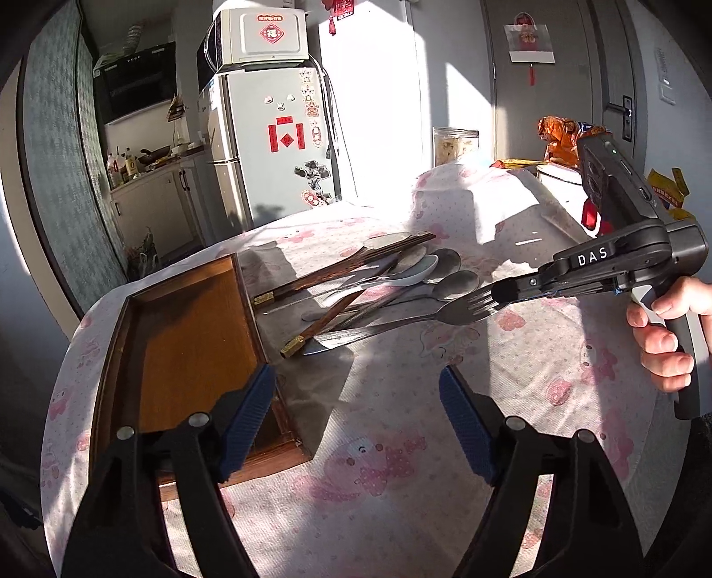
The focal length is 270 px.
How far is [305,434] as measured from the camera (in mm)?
166

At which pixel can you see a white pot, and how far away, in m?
(561, 177), 0.290 m

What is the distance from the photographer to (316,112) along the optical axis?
2.756 ft

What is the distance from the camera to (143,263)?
1347 millimetres

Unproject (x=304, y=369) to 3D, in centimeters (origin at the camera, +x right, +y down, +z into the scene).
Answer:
(-3.9, 6.0, 21.3)

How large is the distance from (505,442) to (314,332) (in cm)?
19.8

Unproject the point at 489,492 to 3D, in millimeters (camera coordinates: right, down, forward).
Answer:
(82, 118, 116)

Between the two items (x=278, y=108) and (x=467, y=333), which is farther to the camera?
(x=278, y=108)

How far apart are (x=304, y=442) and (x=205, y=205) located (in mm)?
1286

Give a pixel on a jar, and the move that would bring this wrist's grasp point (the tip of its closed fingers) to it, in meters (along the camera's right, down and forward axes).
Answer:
[453,145], offset (0.203, -0.337, 0.336)

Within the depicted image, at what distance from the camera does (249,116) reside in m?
0.707

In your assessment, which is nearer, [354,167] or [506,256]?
[506,256]

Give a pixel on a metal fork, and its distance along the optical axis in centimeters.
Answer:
(427, 318), 24.9 centimeters

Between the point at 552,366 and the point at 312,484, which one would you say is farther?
the point at 552,366

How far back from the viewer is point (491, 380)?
18.3cm

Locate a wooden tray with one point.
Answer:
[187,328]

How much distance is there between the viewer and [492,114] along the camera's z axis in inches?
43.79

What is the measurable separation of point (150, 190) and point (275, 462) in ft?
7.138

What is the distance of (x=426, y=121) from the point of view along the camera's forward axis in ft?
2.895

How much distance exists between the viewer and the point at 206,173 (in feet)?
3.396

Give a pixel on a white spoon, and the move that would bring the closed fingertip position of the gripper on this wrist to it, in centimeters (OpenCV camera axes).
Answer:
[401, 277], offset (5.0, -5.3, 15.2)

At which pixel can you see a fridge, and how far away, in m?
(267, 147), 0.803 m

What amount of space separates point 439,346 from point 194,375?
0.693 feet
